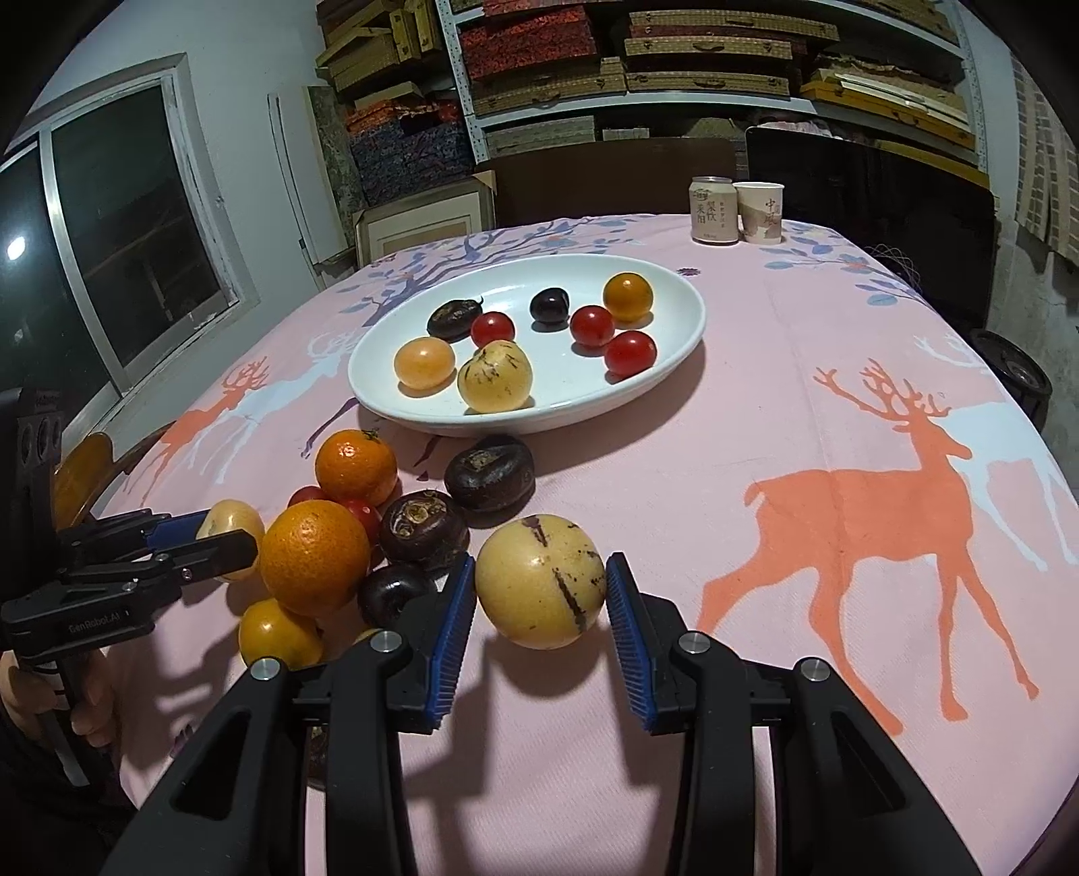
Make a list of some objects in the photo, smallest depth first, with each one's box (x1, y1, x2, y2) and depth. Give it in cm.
orange fruit: [260, 500, 371, 617], 12.5 cm
orange fruit: [238, 598, 323, 670], 12.5 cm
red cherry tomato: [340, 499, 381, 546], 17.7 cm
orange fruit: [315, 429, 398, 506], 18.7 cm
red cherry tomato: [287, 486, 328, 507], 19.3 cm
red cherry tomato: [604, 330, 658, 377], 22.7 cm
white plate: [348, 253, 705, 436], 24.9 cm
red cherry tomato: [570, 305, 615, 348], 26.1 cm
red cherry tomato: [470, 311, 515, 348], 28.1 cm
white paper cup: [734, 182, 784, 244], 40.6 cm
beige can: [689, 177, 739, 244], 41.7 cm
patterned storage box: [486, 115, 595, 158], 107.9 cm
patterned storage box: [350, 119, 474, 207], 133.3 cm

